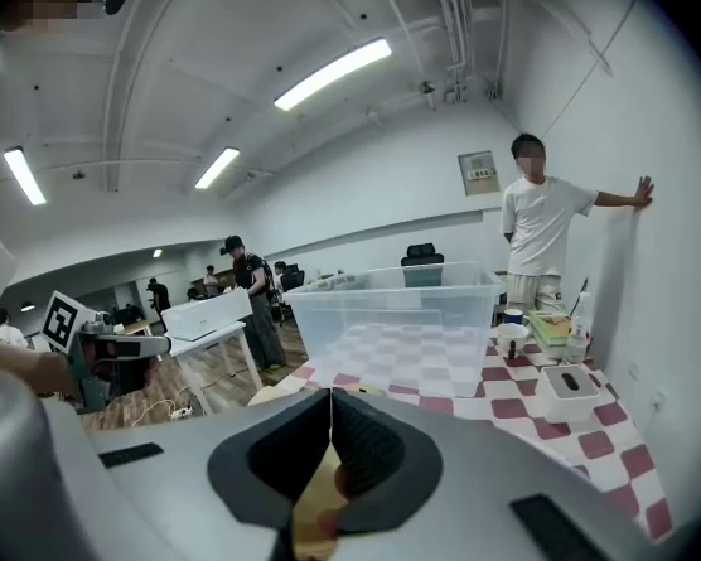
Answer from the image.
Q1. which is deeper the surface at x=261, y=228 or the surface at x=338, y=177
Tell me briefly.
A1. The surface at x=261, y=228 is the farther one.

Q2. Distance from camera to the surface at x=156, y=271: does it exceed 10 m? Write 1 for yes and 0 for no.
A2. 0

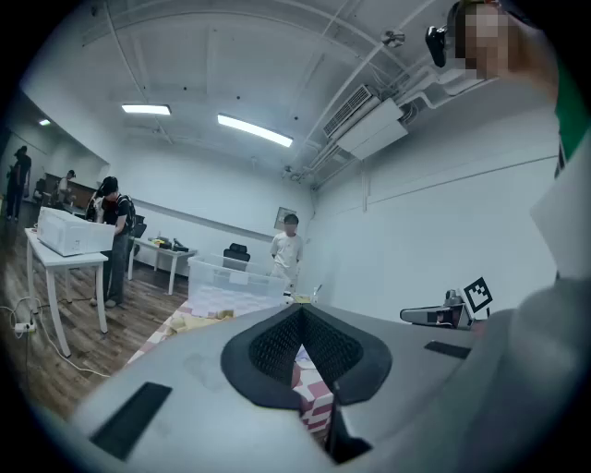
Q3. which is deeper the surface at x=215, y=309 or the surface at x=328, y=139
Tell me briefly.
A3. The surface at x=328, y=139 is the farther one.

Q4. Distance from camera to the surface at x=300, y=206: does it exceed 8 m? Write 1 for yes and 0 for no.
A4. 0

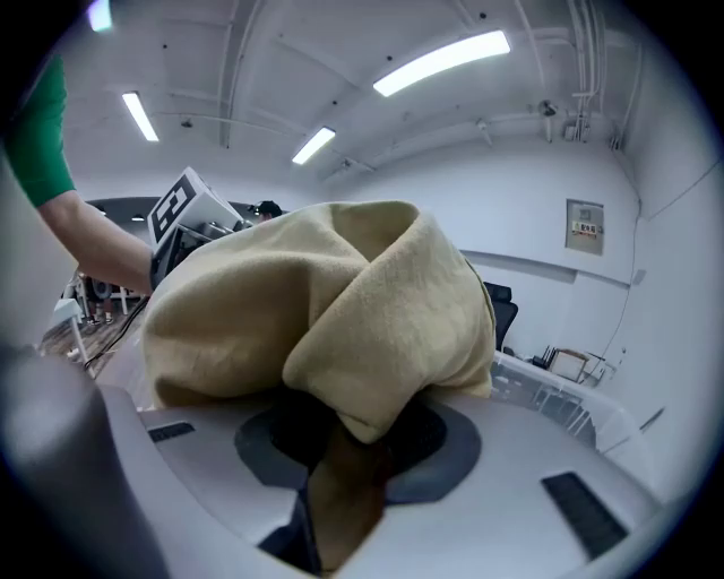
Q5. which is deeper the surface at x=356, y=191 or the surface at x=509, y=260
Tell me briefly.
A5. The surface at x=356, y=191 is the farther one.

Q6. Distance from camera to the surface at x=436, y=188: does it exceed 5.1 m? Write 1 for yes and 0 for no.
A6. 0

